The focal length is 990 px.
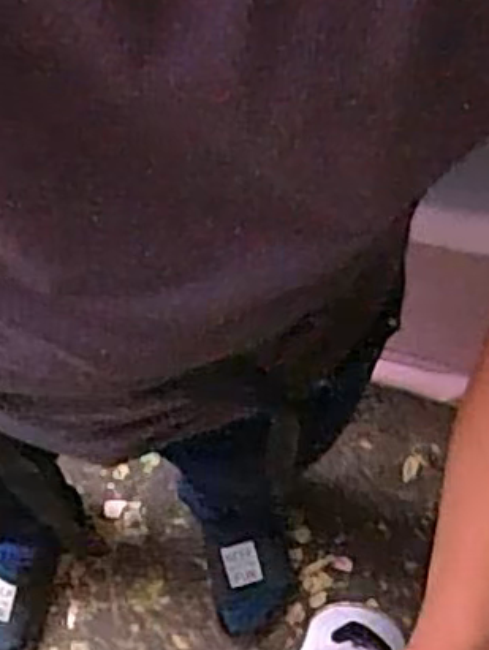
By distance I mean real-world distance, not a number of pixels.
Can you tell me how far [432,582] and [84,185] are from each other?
0.29 meters

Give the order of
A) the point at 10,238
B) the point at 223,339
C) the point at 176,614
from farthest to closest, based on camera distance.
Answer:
1. the point at 176,614
2. the point at 223,339
3. the point at 10,238

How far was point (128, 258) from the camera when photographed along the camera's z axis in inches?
13.44

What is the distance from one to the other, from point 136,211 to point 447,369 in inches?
29.15

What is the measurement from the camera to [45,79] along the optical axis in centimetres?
27.7

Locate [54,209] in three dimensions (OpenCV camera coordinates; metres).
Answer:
(-0.059, -0.035, 0.318)

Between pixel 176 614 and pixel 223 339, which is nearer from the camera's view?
pixel 223 339

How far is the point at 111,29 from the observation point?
0.26 meters

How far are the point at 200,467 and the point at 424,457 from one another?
316 mm

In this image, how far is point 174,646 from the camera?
4.097 feet

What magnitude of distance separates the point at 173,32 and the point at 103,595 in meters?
1.11

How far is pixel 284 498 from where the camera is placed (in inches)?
50.08

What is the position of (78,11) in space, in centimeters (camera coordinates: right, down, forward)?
(-4.0, -7.6, 25.8)

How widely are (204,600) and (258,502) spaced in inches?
5.91

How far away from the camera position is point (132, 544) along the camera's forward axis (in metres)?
1.31

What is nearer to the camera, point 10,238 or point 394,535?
point 10,238

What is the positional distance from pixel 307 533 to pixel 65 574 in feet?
1.07

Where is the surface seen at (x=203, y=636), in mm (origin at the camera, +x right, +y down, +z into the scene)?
(-54, 404, 1249)

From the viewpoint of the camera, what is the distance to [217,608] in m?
1.23

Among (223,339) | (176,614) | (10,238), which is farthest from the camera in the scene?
(176,614)

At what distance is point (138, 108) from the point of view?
0.28 meters

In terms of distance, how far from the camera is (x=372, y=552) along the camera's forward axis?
4.198 ft
